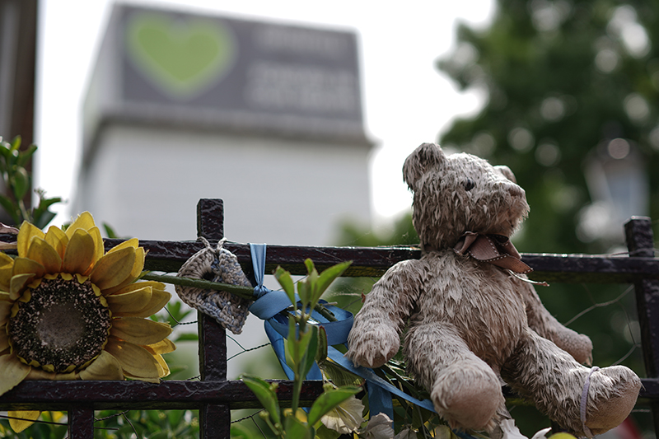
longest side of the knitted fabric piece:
9.0 centimeters
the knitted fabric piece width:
5.8 centimeters
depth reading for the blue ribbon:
82.1 centimeters
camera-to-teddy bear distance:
82.0 centimeters
